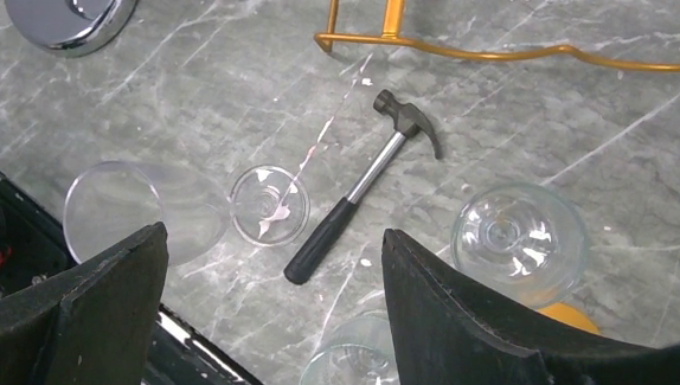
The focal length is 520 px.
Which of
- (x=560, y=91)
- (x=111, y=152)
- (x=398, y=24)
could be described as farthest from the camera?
(x=111, y=152)

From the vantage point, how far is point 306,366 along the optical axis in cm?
41.6

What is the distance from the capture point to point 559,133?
15.10 inches

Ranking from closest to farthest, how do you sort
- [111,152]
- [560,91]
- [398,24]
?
[398,24] < [560,91] < [111,152]

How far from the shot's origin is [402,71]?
15.92 inches

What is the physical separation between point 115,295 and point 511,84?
349 mm

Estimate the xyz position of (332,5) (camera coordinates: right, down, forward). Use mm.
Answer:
(-7, -152, 412)

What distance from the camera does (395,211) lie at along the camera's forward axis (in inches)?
16.00

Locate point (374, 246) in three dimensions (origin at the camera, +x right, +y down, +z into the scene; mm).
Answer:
(26, 42, 410)

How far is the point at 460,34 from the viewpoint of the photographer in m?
0.396

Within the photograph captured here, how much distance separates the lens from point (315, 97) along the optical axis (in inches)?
16.45

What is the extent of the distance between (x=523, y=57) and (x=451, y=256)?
0.152m

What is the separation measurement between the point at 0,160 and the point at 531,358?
558 millimetres

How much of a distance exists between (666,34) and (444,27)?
14.8 centimetres

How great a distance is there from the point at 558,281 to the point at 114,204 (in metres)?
0.302

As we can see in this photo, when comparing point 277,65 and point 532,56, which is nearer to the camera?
point 532,56

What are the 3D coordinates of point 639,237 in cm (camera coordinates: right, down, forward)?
(20.5, 3.1, 37.5)

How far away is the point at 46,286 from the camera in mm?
93

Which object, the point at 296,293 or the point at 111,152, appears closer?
the point at 296,293

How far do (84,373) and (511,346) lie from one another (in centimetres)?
7.1

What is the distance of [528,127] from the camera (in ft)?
1.271

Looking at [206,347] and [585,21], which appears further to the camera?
[206,347]

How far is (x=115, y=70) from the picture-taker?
0.455m
